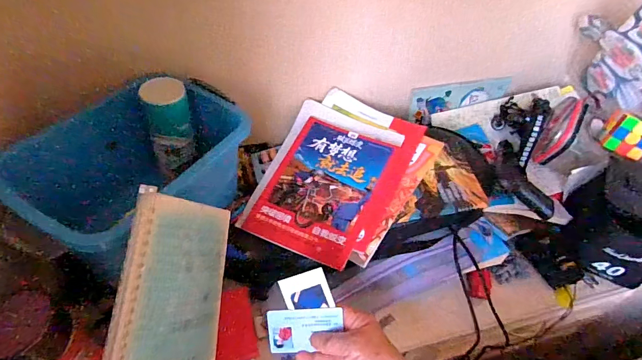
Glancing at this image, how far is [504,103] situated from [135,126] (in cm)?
64.4

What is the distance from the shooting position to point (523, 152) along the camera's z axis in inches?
26.50

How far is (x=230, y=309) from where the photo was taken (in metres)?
0.56

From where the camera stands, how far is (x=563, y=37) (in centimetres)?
71.8

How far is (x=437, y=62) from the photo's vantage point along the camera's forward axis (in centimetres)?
68.2

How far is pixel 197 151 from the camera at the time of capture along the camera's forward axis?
55.5cm

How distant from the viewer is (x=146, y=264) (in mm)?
331

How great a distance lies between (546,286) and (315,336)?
0.41 m

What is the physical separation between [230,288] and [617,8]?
817 millimetres

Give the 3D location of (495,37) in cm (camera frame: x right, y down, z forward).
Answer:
(31.5, -25.8, 68.7)

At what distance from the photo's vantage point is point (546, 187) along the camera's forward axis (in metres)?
0.68

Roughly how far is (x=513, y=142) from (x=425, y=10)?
0.28 meters

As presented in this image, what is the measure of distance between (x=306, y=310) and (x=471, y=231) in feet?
1.02

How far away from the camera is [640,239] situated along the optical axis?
57.0cm

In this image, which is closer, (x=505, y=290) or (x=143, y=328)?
(x=143, y=328)

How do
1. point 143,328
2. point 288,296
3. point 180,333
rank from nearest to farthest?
point 143,328 < point 180,333 < point 288,296

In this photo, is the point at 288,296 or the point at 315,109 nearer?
the point at 288,296

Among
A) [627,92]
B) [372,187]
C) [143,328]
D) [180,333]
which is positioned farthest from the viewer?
[627,92]

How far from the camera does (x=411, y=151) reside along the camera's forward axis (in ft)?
2.02

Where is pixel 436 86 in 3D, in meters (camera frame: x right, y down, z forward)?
(0.216, -0.175, 0.708)

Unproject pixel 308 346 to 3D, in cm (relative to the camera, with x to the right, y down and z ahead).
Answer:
(-1.4, 18.9, 43.1)

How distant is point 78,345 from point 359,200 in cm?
38.3

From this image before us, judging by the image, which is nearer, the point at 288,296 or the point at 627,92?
the point at 288,296
